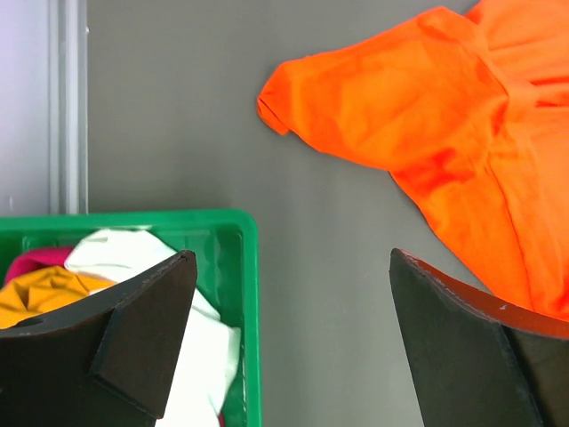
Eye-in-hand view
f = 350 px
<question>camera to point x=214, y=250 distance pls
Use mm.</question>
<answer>337 mm from the camera.</answer>
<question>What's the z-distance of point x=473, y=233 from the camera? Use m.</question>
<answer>About 0.335 m from the camera.</answer>
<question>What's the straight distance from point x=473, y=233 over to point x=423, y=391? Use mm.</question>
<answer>Looks like 266 mm.</answer>
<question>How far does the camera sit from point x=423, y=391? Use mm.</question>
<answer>Estimated at 110 mm.</answer>
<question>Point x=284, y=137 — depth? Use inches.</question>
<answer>Somewhere near 13.6 in.</answer>
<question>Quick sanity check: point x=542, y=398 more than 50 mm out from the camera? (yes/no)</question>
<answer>Yes</answer>
